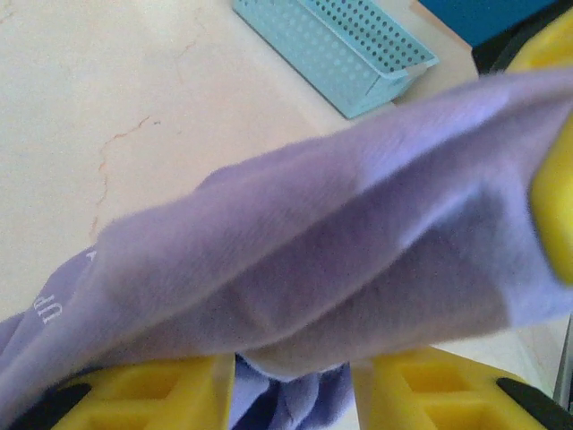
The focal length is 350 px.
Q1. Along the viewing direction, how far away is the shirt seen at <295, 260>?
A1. Maybe 61 millimetres.

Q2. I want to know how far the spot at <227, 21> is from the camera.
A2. 525 millimetres or so.

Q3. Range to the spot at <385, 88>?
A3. Approximately 494 millimetres.

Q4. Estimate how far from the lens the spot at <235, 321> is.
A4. 66 millimetres, roughly.

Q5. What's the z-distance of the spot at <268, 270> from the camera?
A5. 62 millimetres or so.

